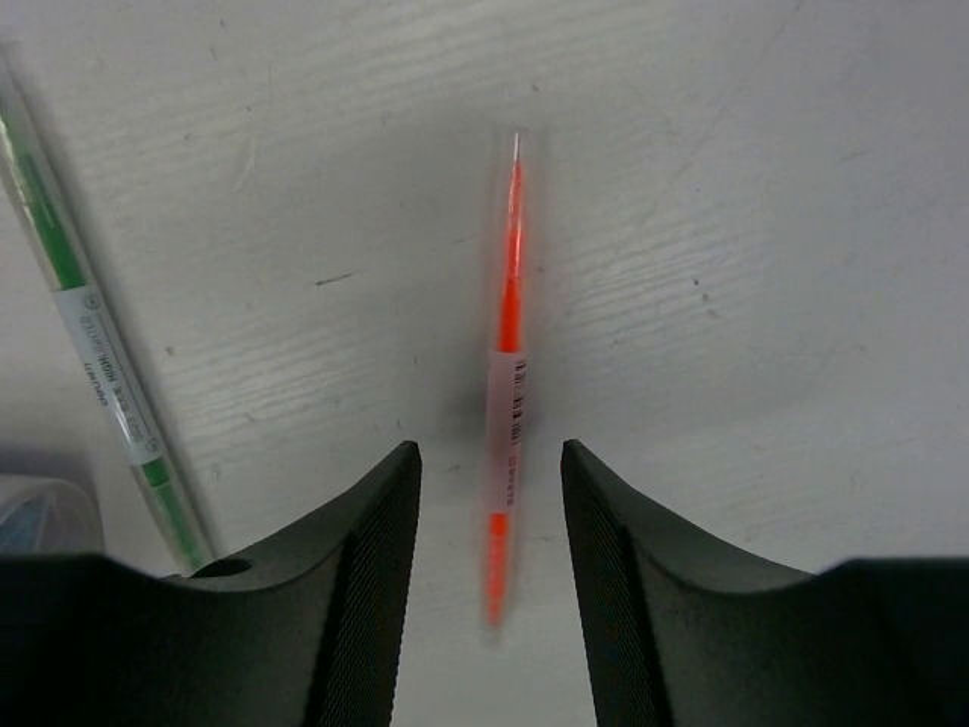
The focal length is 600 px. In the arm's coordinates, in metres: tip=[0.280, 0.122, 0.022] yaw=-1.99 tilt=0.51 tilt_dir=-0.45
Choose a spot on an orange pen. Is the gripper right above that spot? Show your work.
Orange pen: at (506, 364)
Going straight down, the gripper lands at: (490, 415)
Error right in the image ≈ 0.004 m
Error up in the image ≈ 0.015 m
Image right, in the arm's axes = (cos(yaw), sin(yaw)) = (cos(-1.99), sin(-1.99)) = (-0.407, -0.913)
Image up, in the arm's axes = (-sin(yaw), cos(yaw)) = (0.913, -0.407)
Move = error right × image right + error up × image up = 0.004 × (-0.407, -0.913) + 0.015 × (0.913, -0.407) = (0.012, -0.010) m
New position = tip + move = (0.280, 0.122) + (0.012, -0.010) = (0.292, 0.112) m
Length of the move = √(0.012² + (-0.010)²) = 0.016 m
Lined up (within 0.02 m)? 0.016 < 0.02, so yes
